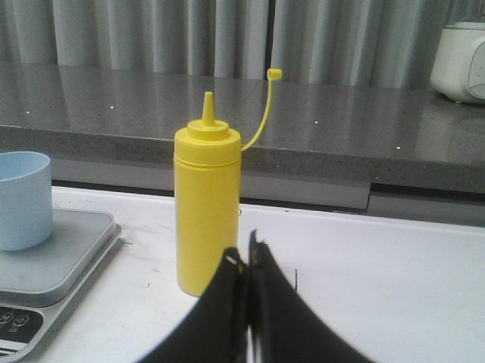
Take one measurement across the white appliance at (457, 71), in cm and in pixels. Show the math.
Actual size ≈ 18.2 cm
Edge pixels: (457, 22), (457, 102)
Apparent size = 102 − 22 = 80 px
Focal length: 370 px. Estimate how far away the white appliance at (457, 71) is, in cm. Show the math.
Depth = focal length × actual size ÷ apparent size = 370 × 18.2 ÷ 80 = 84.2 cm
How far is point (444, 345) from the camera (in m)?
0.338
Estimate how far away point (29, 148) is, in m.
0.584
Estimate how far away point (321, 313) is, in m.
0.371
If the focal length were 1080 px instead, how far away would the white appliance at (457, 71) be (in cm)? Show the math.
Depth = focal length × actual size ÷ apparent size = 1080 × 18.2 ÷ 80 = 245.7 cm
